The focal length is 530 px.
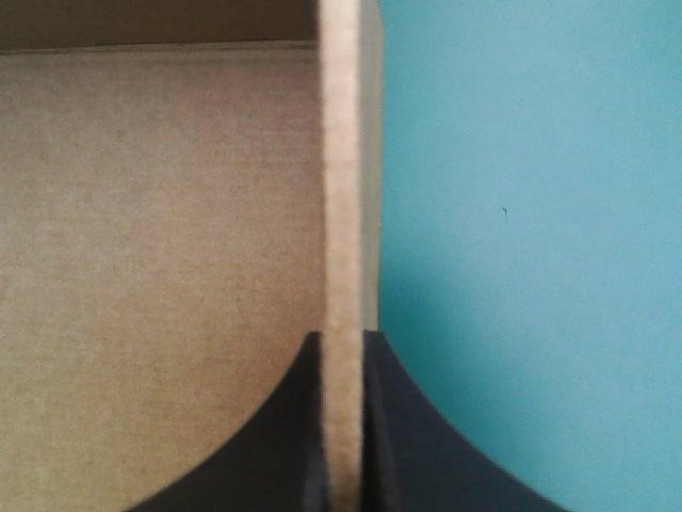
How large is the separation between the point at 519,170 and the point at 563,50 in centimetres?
9.0

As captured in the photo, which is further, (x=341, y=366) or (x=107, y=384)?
(x=107, y=384)

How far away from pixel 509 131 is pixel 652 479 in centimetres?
22.0

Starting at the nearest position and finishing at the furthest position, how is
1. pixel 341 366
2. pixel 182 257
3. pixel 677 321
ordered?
pixel 341 366 < pixel 182 257 < pixel 677 321

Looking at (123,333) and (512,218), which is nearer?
(123,333)

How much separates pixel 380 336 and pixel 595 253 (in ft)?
0.837

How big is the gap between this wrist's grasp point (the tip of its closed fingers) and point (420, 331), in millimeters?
223

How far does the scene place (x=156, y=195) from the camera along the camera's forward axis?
0.166 metres

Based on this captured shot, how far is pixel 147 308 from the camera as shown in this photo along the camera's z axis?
0.558 ft

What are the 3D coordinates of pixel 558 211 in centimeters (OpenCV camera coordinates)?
(13.9, -1.2, 33.6)

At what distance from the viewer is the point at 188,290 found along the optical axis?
0.169 metres

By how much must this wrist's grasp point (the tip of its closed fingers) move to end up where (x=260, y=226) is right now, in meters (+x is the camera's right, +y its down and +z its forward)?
(-0.026, -0.034, 0.042)

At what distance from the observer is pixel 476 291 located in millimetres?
335

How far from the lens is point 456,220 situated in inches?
13.77

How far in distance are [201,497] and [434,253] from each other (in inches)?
11.72

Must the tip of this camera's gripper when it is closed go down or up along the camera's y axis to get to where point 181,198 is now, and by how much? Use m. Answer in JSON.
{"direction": "up", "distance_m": 0.042}

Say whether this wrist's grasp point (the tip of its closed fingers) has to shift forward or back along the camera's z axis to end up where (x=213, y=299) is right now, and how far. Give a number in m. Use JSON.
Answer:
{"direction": "forward", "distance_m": 0.046}

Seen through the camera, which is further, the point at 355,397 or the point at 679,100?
the point at 679,100

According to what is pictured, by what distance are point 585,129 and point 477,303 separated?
134 millimetres

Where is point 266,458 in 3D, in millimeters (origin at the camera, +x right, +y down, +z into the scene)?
(-10, 30, 71)

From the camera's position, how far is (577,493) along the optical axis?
0.967 feet

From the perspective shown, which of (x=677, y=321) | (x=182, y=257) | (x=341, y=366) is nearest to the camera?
(x=341, y=366)

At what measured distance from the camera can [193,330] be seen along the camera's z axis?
6.70 inches

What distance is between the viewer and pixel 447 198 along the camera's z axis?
1.164ft

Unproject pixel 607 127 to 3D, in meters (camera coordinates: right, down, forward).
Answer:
(0.173, -0.067, 0.342)

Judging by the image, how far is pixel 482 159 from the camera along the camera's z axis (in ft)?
1.168

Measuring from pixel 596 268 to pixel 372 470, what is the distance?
0.284 m
